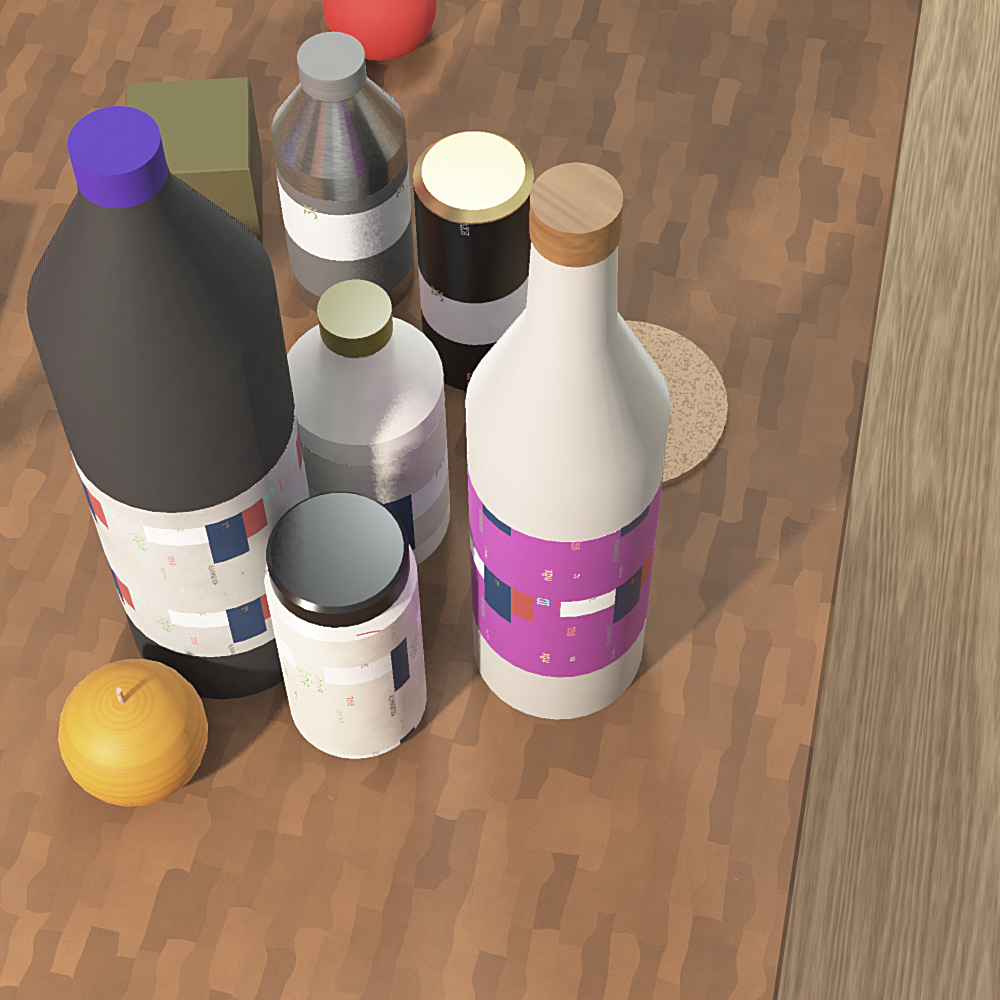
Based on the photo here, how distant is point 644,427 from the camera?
718mm

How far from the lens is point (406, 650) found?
0.804 metres

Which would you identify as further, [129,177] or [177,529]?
[177,529]

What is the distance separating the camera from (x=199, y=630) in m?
0.828

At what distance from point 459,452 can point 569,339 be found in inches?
10.90

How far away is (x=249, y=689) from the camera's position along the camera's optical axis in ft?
2.878

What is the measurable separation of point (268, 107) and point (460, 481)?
0.262 m

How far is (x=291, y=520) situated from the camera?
2.546 feet

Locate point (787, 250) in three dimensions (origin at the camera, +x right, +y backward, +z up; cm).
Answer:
(14.7, -101.7, 12.7)

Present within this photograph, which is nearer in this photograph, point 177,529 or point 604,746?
point 177,529

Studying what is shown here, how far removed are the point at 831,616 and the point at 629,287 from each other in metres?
0.207

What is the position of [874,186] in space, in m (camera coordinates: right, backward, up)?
(0.195, -1.039, 0.164)

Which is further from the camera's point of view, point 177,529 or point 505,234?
point 505,234

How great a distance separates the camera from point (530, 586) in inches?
30.76

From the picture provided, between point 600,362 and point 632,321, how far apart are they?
11.83 inches

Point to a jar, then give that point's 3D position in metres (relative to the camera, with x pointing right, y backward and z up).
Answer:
[347,623], at (-0.058, -0.763, -0.047)

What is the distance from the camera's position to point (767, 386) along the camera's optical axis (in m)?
0.971

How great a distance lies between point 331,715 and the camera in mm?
826
